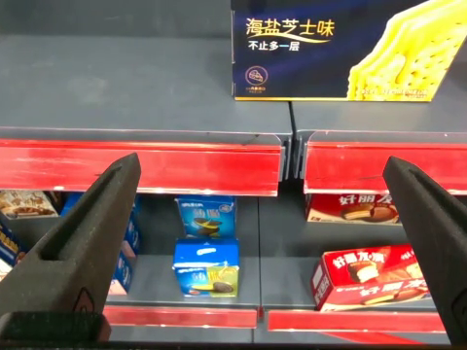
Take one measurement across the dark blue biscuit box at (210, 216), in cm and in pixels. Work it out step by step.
Actual span ≈ 9.3 cm
Endpoints: (181, 216), (234, 216)
Apparent span = 234 − 181 = 53 px
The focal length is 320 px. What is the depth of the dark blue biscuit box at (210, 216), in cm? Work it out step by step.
Depth = focal length × actual span / apparent span = 320 × 9.3 / 53 = 56.2 cm
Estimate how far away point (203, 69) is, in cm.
27.9
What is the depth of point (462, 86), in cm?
25.9
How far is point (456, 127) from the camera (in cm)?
22.7
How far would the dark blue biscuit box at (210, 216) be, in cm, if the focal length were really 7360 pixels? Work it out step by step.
Depth = focal length × actual span / apparent span = 7360 × 9.3 / 53 = 1291.5 cm
